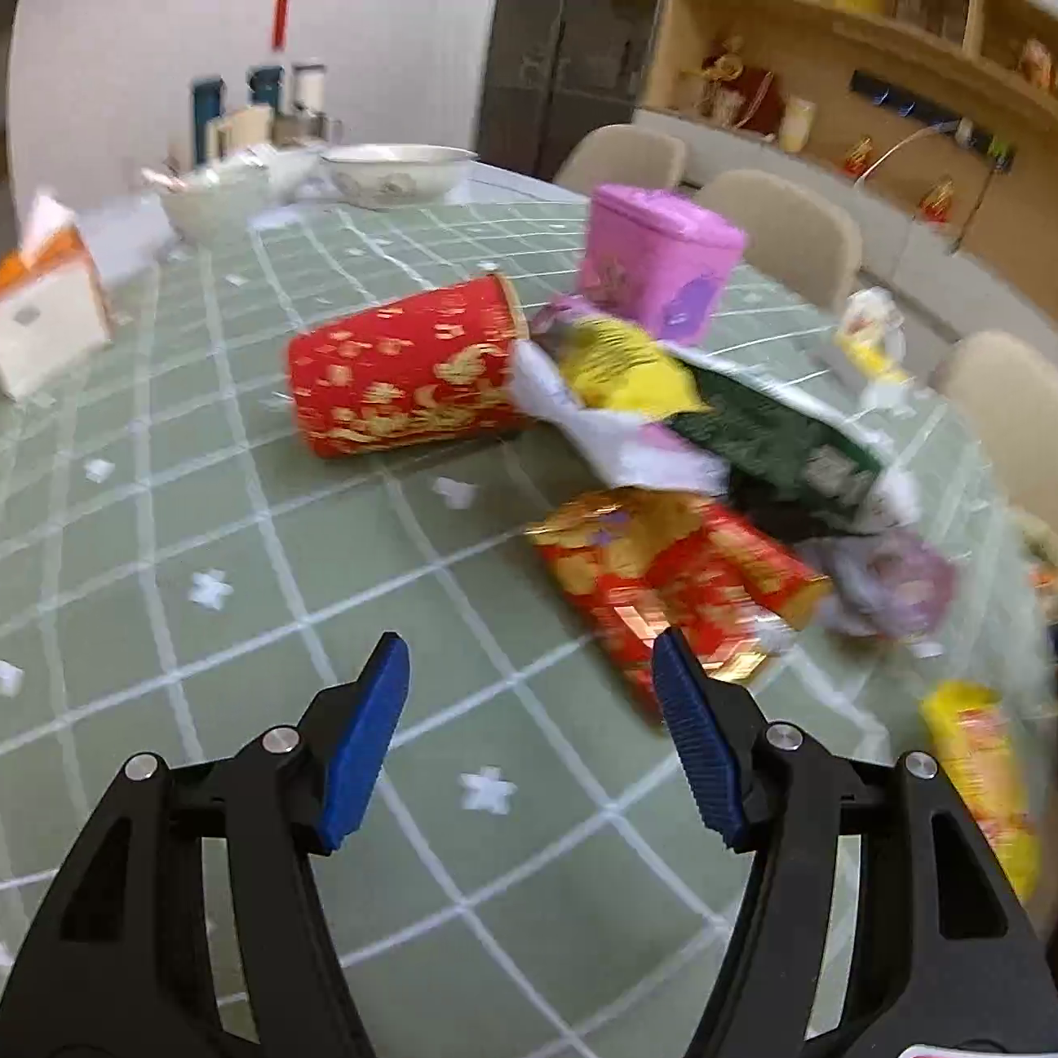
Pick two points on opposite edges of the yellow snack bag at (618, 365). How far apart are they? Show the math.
True size ≈ 5.3 cm
Endpoints: (563, 354), (694, 381)
Size in pixels = √((694 − 563)² + (381 − 354)²) = 134 px
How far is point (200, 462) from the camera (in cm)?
18.2
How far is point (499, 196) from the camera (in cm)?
53.7
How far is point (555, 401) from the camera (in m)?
0.15
